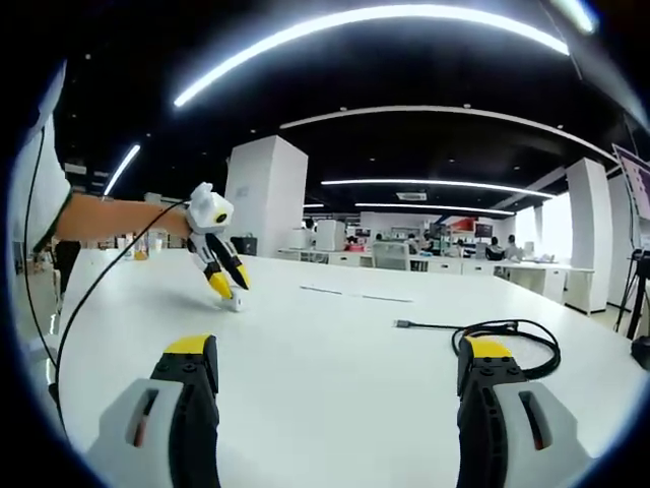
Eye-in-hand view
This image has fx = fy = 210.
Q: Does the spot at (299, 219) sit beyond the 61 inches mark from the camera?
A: yep
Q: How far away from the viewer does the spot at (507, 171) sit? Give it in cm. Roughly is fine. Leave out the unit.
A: 329
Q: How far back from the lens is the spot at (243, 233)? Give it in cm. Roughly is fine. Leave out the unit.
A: 325
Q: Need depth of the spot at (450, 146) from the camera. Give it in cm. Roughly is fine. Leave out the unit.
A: 312
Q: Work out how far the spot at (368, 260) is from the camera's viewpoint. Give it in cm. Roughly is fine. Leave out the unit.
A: 258
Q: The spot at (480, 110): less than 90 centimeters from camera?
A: nope
